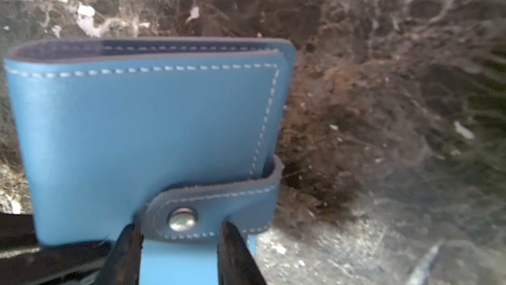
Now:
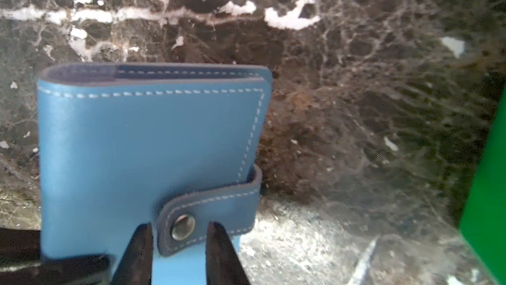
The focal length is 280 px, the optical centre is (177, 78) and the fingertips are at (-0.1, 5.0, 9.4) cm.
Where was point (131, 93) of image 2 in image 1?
[110, 70]
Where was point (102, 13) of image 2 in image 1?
out of view
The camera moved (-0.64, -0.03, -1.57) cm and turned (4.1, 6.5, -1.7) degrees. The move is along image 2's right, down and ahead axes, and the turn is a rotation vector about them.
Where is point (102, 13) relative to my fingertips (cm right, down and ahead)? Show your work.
Same point in image 1: out of view, so can't triangulate
Depth ~ 14.0 cm
Right of the camera ~ -3.7 cm
Down from the camera ~ -3.1 cm
Offset = (right, down, depth) - fingertips = (-3.7, -3.1, 14.0) - (-0.1, 5.0, 9.4) = (-3.6, -8.1, 4.6) cm
Between the fingers? no
